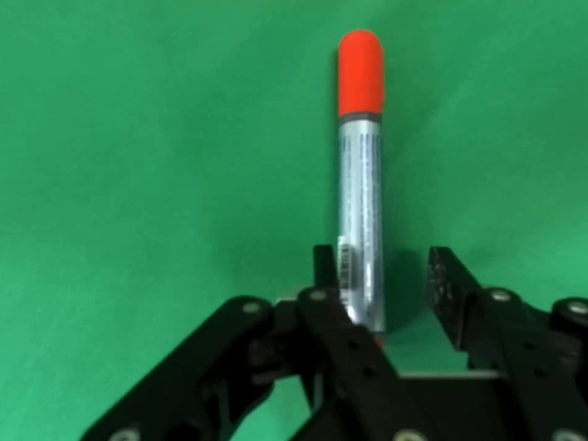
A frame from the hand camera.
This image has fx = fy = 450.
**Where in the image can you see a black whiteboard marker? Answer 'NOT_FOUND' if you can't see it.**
NOT_FOUND

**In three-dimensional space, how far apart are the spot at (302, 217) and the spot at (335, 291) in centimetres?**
6.8 centimeters

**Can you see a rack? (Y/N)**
N

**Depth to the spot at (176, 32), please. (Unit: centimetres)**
21.3 centimeters

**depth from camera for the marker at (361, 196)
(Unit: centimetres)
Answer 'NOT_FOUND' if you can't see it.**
17.6 centimeters

